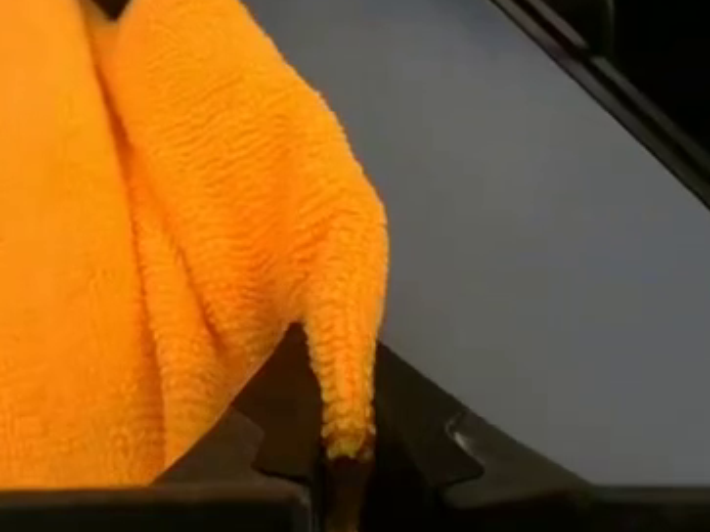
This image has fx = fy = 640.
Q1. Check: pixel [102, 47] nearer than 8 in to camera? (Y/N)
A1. Y

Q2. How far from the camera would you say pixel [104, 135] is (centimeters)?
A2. 13 cm

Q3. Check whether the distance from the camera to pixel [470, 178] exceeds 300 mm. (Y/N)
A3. N

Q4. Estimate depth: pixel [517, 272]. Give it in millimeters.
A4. 173 mm

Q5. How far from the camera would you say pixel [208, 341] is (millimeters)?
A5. 111 mm

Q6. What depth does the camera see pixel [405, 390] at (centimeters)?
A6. 8 cm

